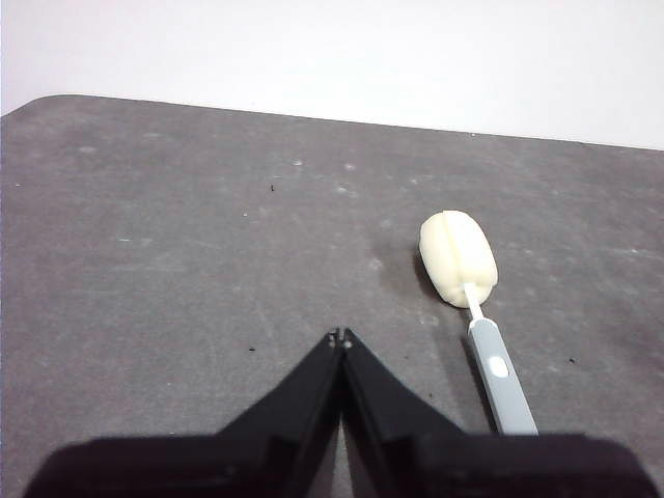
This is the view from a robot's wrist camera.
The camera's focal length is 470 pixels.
How far is the grey handle laterally from where the fingertips are?
(1) 9.3 cm right (2) 9.3 cm left
Answer: 1
To point my fingers straight at the grey handle, up or down in my image?
(1) down (2) up
Answer: 1
Along the tool's pointing axis, how far past the tip is the grey handle?
(1) 10.0 cm (2) 5.5 cm
Answer: 1
